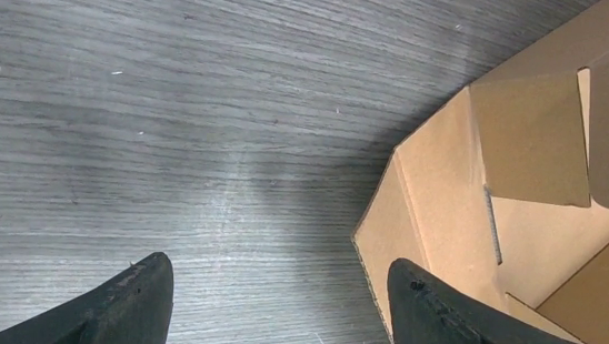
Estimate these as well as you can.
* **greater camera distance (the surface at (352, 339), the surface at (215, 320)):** The surface at (352, 339)
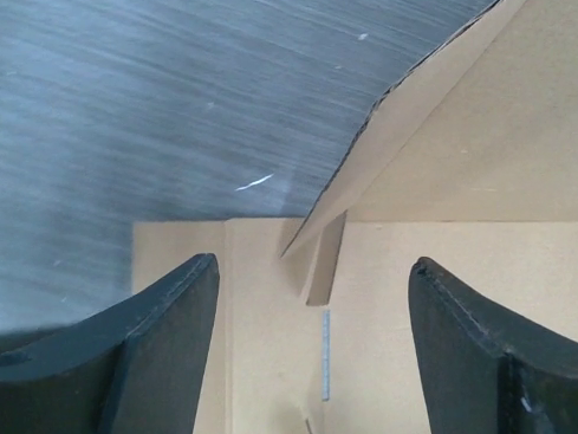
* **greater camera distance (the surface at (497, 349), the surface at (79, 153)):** The surface at (79, 153)
